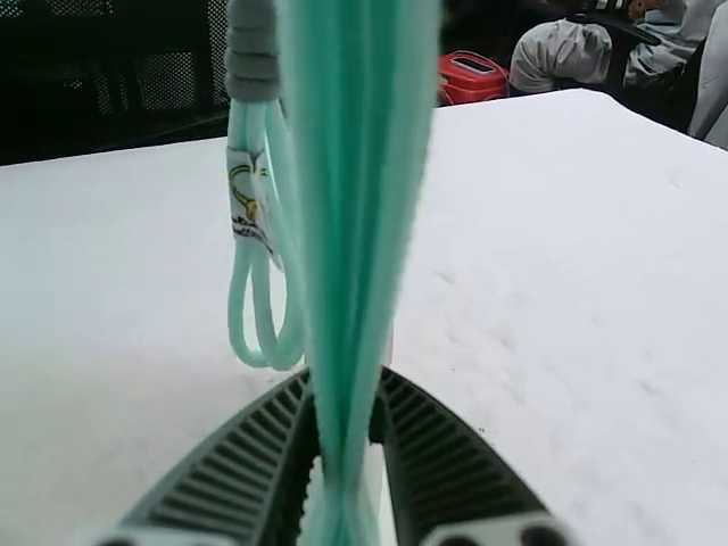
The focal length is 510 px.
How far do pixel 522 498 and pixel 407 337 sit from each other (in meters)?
0.203

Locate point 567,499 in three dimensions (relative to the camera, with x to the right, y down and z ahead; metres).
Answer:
(0.084, 0.093, 0.216)

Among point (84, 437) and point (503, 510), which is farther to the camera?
point (84, 437)

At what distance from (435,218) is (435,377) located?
0.473ft

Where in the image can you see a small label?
[249, 200]

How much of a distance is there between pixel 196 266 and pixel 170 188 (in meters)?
0.106

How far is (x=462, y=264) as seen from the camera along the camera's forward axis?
33.4 centimetres

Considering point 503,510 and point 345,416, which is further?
point 345,416

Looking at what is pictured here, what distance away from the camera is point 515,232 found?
14.23 inches

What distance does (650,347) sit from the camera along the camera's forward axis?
280mm

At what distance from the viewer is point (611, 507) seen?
0.213 meters

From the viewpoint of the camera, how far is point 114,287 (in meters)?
0.313

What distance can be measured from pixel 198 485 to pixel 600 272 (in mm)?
306

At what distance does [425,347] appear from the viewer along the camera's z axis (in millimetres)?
281

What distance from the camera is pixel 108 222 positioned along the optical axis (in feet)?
1.203

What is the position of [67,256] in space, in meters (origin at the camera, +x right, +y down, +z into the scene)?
(-0.195, -0.013, 0.336)

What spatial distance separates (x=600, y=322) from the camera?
11.63 inches

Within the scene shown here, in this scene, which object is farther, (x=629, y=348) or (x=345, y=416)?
(x=629, y=348)
